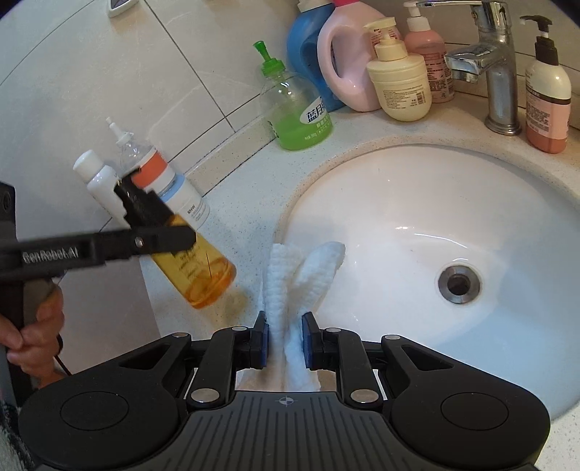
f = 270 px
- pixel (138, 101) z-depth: 11.5 in
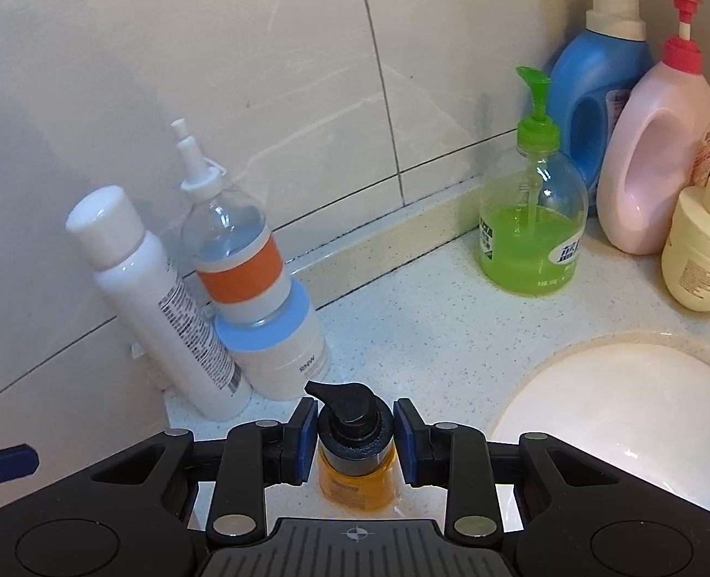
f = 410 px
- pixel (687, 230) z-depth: 8.7 in
